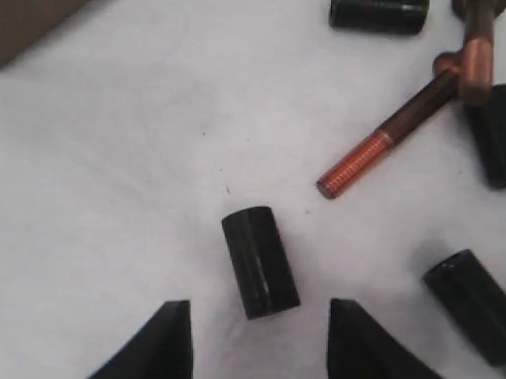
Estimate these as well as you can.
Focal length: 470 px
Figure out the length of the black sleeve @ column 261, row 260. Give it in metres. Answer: I'd say 0.036 m.
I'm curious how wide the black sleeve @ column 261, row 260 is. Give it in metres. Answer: Roughly 0.018 m.
